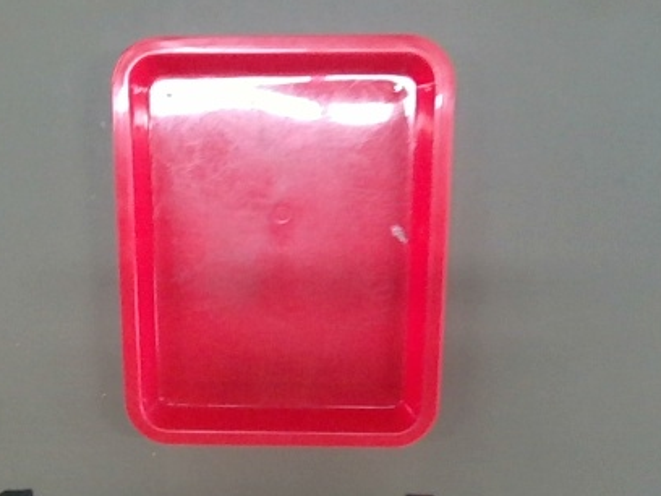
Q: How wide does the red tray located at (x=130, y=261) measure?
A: Approx. 26.5 centimeters.
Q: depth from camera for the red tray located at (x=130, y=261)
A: Approx. 51.3 centimeters.
